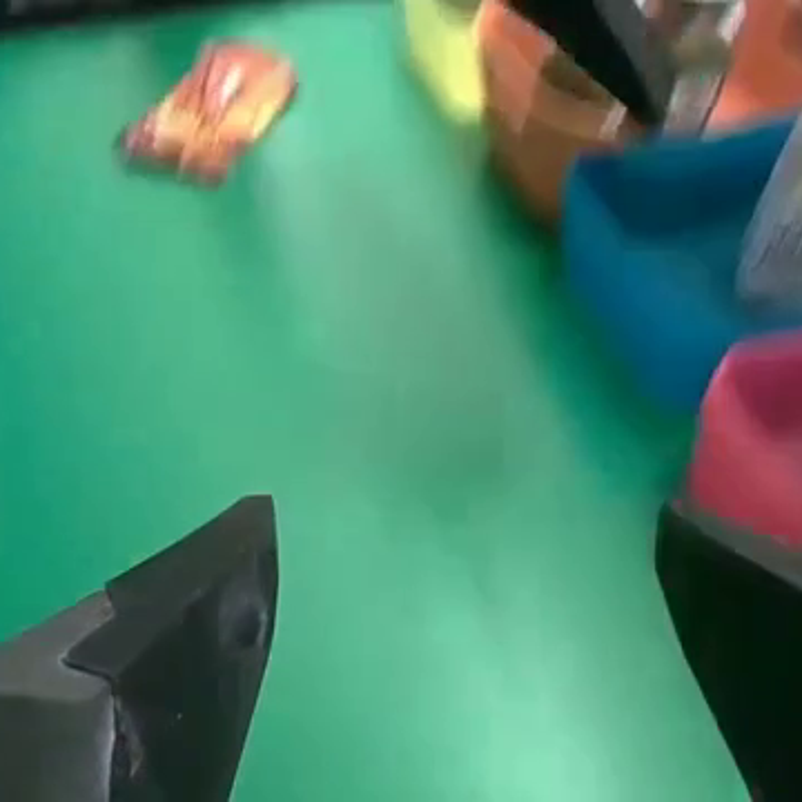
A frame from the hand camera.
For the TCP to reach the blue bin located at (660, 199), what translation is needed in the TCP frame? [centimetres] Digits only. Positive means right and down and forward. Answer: (12.3, -2.5, 29.8)
